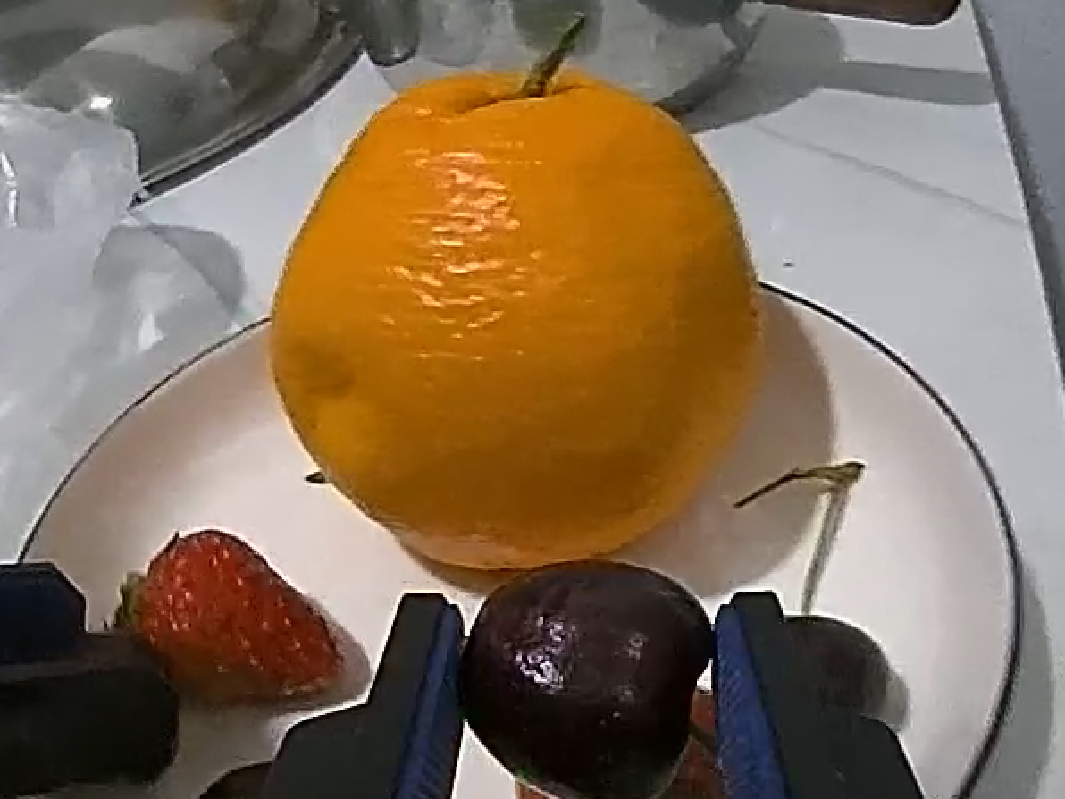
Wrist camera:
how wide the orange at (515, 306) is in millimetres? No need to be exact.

To grasp the orange at (515, 306), the gripper must open about 84 mm.

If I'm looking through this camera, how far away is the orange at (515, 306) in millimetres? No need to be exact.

The orange at (515, 306) has a depth from the camera of 172 mm.

